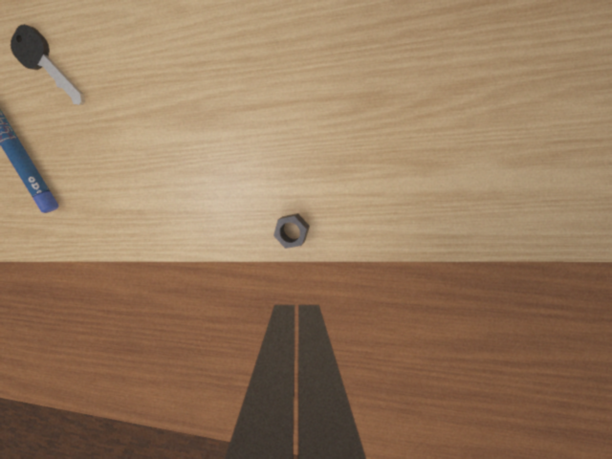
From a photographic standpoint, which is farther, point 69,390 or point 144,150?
point 69,390

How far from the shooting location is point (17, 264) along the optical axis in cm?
24.3

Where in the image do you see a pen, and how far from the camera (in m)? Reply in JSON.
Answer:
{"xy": [26, 167], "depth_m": 0.211}

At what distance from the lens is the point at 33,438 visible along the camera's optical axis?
4.535ft

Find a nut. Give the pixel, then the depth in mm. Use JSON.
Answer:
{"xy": [285, 237], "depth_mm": 188}

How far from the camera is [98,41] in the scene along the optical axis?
0.190m

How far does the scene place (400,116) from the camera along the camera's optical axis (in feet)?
0.539

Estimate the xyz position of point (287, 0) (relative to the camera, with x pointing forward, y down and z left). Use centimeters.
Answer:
(16.4, -10.7, 0.9)

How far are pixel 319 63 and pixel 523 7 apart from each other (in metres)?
0.087

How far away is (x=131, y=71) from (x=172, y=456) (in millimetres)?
1414

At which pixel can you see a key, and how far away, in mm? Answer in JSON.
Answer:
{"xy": [38, 57], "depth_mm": 196}

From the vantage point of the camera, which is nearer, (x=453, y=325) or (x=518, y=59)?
(x=518, y=59)

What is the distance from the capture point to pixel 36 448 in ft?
4.568

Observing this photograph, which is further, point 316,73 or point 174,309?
point 174,309

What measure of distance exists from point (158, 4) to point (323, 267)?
0.524ft

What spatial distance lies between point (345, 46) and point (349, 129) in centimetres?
3.7

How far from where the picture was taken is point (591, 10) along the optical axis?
13.9cm

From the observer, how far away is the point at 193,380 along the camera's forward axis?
231 mm

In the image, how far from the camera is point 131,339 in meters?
0.235

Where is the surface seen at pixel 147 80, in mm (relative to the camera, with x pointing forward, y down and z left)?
(189, -80, 85)
